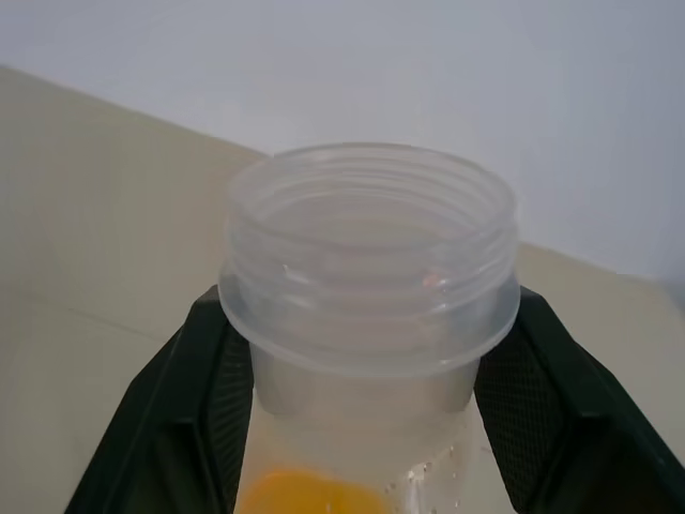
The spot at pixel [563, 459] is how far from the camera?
~6.1 centimetres.
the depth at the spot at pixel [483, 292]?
~7.2 centimetres.
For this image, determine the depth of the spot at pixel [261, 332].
~7.0 centimetres.
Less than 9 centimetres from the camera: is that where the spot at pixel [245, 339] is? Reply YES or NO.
YES.
